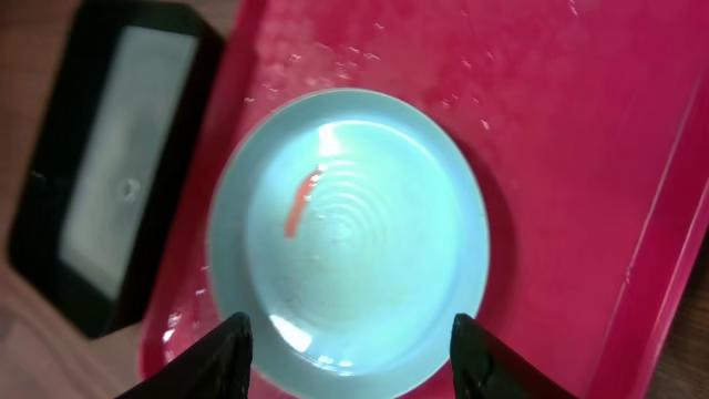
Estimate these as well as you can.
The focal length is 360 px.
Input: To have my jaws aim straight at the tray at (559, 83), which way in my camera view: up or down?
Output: up
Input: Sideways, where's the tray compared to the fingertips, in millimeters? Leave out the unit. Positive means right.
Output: 107
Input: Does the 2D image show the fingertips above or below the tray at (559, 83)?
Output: below
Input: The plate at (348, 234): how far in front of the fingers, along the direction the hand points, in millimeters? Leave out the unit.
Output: 125
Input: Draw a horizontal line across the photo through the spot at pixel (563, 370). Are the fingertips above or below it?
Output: above
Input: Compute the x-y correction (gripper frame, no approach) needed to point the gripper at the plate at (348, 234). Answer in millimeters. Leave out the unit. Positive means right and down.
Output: [-3, 44]
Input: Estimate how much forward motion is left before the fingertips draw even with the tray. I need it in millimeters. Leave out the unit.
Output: 122
